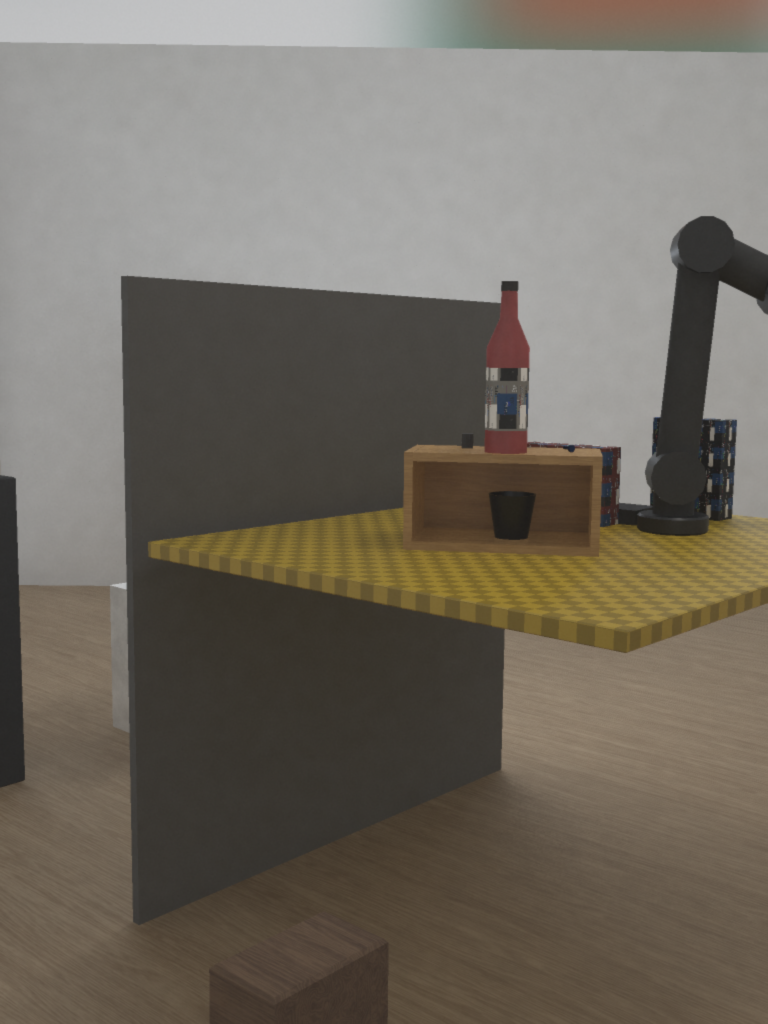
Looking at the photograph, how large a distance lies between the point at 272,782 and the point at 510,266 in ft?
11.371

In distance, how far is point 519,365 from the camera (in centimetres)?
201.1

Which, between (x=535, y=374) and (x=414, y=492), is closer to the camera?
(x=414, y=492)

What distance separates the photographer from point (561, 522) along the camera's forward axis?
7.189ft

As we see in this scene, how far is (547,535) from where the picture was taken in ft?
7.040

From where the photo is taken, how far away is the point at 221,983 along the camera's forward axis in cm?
105.8

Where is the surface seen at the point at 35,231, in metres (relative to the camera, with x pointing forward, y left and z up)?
(5.321, 1.611, 1.297)

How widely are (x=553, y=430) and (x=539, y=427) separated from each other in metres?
0.068

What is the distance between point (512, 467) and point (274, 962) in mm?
1276

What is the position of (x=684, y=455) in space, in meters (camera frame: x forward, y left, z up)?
(2.250, -0.587, 0.110)

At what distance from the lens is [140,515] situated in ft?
7.044

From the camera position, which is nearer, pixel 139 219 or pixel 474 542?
pixel 474 542

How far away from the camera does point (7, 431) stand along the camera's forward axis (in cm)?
544.2

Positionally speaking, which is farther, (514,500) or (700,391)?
(700,391)

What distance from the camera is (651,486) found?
2.288 metres

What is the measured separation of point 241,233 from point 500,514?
11.821ft

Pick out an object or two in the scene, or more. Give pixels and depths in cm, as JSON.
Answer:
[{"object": "bottle", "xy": [507, 380], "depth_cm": 201.0}]

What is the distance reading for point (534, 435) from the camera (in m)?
5.466
